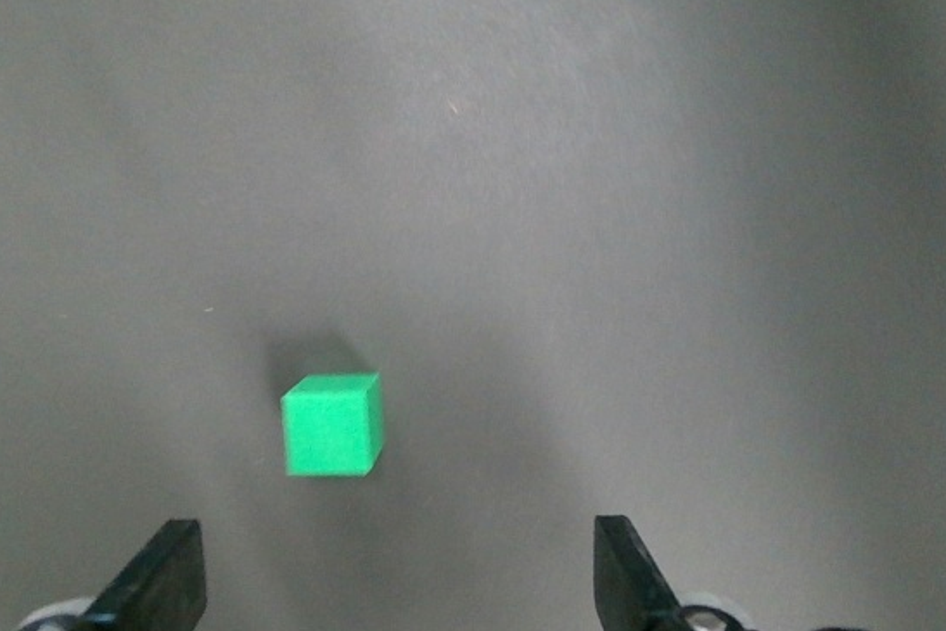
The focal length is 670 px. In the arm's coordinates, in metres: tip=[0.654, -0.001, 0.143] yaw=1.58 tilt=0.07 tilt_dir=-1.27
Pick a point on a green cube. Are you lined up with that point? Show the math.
Green cube: pixel (334, 424)
Spot straight below the gripper: (441, 409)
Gap right in the image ~ -0.043 m
Gap up in the image ~ 0.001 m
Image right, in the arm's axes = (cos(yaw), sin(yaw)) = (cos(1.58), sin(1.58)) = (-0.009, 1.000)
Image up, in the arm's axes = (-sin(yaw), cos(yaw)) = (-1.000, -0.009)
Move = gap right * image right + gap up * image up = -0.043 * (-0.009, 1.000) + 0.001 * (-1.000, -0.009) = (-0.001, -0.043) m
New position = tip + move = (0.654, -0.001) + (-0.001, -0.043) = (0.653, -0.044) m
Distance to move = sqrt((-0.001)**2 + (-0.043)**2) = 0.043 m
Lined up (within 0.02 m)? 0.043 >= 0.02, so no
